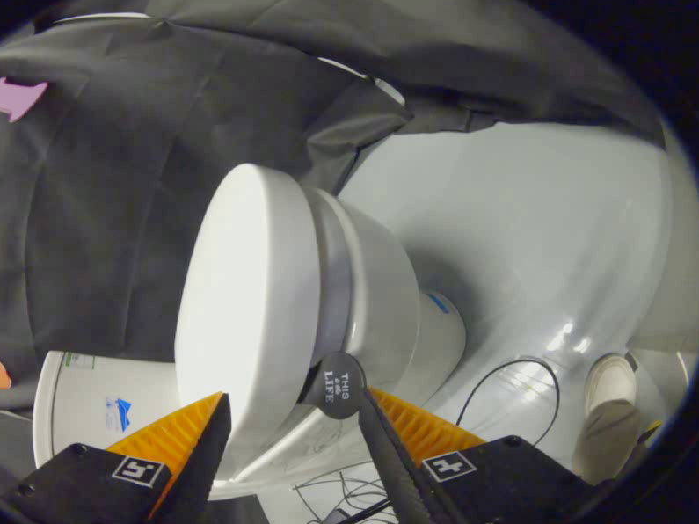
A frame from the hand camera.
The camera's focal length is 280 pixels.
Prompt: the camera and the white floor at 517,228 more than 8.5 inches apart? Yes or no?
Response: yes

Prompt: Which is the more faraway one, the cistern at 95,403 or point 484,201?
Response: point 484,201

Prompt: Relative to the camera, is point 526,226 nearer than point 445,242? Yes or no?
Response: yes

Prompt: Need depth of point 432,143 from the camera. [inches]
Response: roughly 31.0 inches

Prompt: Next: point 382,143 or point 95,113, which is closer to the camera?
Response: point 95,113

